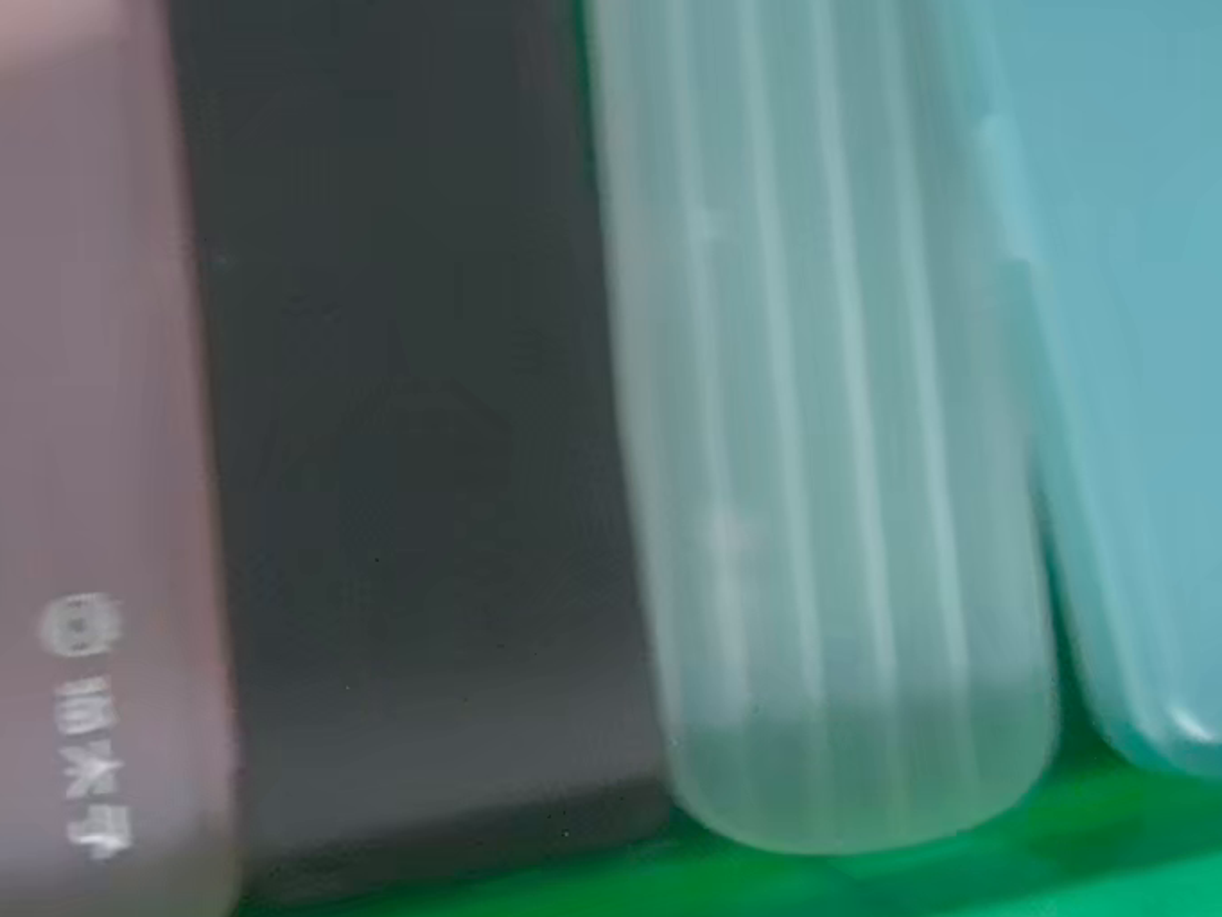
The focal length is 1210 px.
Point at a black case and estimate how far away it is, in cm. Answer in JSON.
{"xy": [433, 600], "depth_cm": 19.8}
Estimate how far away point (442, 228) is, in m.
0.206
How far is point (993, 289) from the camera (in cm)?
23.4
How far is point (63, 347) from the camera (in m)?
0.194
